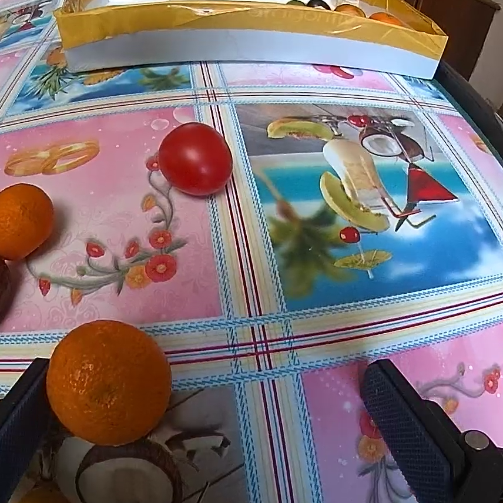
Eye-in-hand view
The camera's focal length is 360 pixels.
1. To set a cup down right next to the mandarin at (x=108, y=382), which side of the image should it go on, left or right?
left
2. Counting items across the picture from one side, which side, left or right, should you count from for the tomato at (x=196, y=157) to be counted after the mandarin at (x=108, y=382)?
left
